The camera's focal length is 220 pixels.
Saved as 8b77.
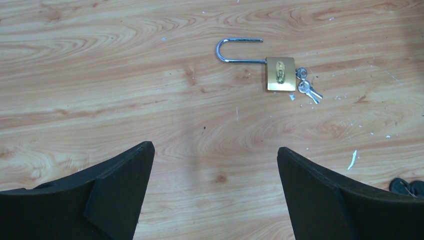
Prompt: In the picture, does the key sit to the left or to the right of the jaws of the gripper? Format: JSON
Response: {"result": "right"}

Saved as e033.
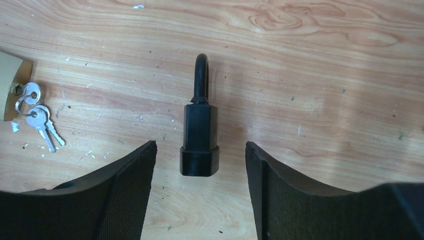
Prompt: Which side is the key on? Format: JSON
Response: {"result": "left"}

